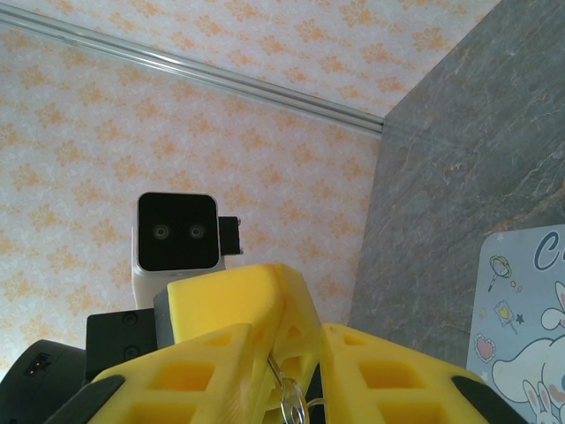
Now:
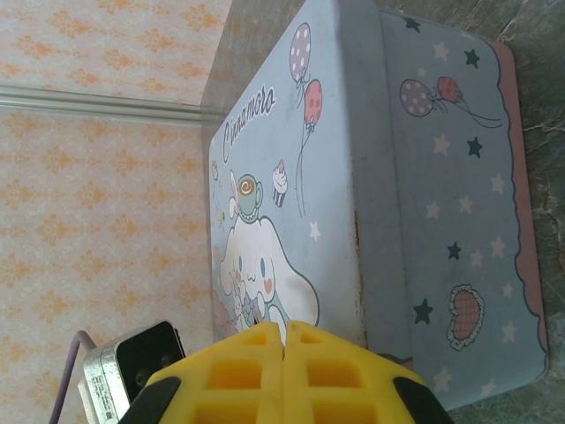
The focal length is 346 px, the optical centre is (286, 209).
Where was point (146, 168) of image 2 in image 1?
[319, 164]
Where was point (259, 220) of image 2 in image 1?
out of view
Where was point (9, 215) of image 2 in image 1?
[207, 177]
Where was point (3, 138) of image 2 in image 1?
[218, 113]
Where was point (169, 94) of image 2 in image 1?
[359, 102]
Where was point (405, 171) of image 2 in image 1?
out of view
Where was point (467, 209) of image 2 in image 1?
out of view
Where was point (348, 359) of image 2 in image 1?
on the gripper
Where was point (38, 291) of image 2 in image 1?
hidden
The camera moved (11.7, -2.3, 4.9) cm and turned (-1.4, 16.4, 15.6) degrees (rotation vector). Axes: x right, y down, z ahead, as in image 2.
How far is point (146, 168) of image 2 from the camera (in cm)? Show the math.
Same point in image 1: (319, 164)
Lens distortion: small
Corrected for the turn = (319, 164) rotated by (1.4, -16.4, -15.6) degrees = (205, 161)
Disparity in x = 205 - 146 = 59 px
Pixels from centre = 205 - 286 = -81 px
Depth = (focal length * move right - pixels from centre * move ahead) / disparity = (346 * 11.7 - (-81) * 4.9) / 59 = (4048.2 - (-396.9)) / 59 = 4445.1 / 59 = 75.3 cm
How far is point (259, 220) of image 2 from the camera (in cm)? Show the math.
Same point in image 1: out of view, so can't triangulate
Depth by eye: about 14.4 cm
